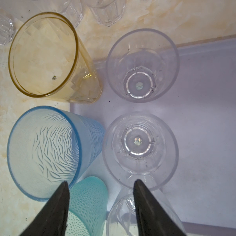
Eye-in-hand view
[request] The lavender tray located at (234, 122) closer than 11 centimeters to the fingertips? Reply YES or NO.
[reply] NO.
